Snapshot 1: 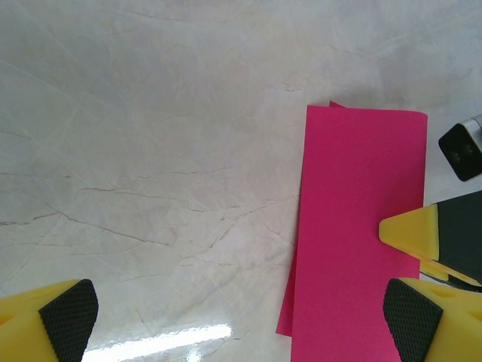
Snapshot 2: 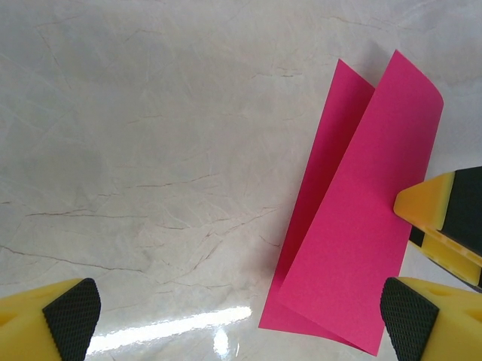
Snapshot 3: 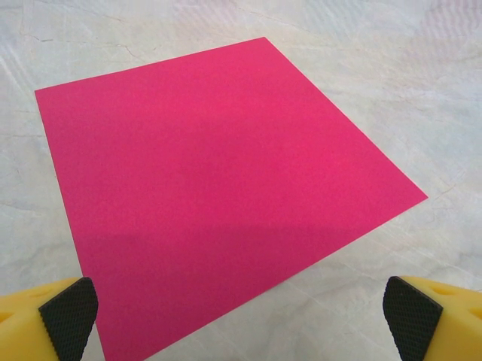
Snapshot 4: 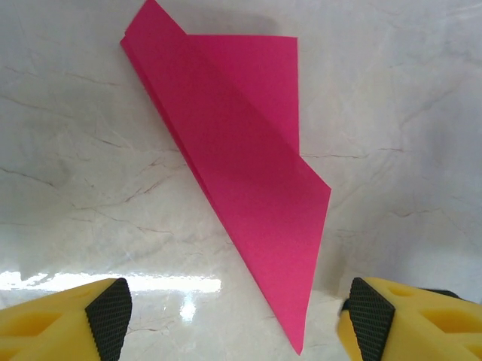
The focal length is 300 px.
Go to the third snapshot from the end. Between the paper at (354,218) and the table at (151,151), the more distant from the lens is the paper.
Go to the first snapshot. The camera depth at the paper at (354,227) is 22.1 cm.
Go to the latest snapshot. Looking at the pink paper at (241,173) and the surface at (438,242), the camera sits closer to the pink paper at (241,173).
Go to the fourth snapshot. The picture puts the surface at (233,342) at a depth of 16.9 cm.
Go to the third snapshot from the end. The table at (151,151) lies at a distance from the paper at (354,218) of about 13.0 cm.
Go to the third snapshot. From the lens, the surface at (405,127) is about 21.2 cm away.
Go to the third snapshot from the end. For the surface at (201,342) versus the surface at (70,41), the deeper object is the surface at (201,342).
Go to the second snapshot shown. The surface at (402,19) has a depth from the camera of 24.6 cm.
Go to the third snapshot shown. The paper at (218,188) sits 17.1 cm from the camera.
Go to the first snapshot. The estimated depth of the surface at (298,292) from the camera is 21.7 cm.
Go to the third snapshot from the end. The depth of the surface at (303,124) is 19.5 cm.
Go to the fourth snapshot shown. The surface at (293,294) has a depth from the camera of 18.0 cm.
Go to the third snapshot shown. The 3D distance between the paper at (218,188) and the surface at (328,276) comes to 7.5 cm.
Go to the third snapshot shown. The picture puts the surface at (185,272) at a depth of 14.2 cm.
